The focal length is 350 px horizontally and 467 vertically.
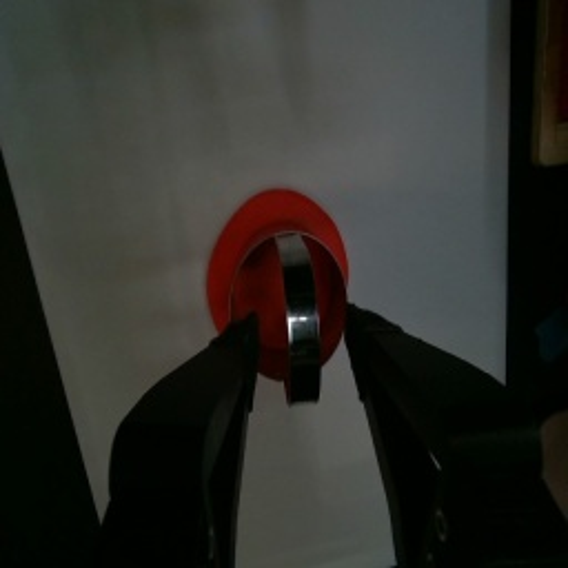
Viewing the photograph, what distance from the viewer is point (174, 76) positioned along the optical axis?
169 mm

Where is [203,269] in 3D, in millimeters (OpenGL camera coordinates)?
(-44, 6, -189)

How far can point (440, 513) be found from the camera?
76 mm

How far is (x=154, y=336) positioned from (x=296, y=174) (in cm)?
10.3

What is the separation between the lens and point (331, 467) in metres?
0.22

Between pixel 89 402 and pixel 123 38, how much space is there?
14.6 cm

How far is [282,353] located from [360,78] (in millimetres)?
115

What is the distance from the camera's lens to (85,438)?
20.1cm

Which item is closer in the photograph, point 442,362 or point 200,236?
point 442,362

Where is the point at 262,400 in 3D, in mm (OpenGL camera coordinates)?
(-13, -52, -208)

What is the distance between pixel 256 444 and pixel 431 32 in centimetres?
19.8

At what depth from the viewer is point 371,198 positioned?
7.50 inches

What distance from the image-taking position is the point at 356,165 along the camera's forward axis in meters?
0.19

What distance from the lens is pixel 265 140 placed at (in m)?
0.18

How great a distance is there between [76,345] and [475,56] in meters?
0.24

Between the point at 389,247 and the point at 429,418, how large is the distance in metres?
0.13

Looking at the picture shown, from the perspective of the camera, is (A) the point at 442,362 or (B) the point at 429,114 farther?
(B) the point at 429,114

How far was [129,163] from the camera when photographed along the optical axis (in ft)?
0.57

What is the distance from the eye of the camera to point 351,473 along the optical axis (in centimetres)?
22.4

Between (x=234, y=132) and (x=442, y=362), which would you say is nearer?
(x=442, y=362)

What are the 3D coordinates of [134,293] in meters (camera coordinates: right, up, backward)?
(-0.081, -0.004, -0.187)
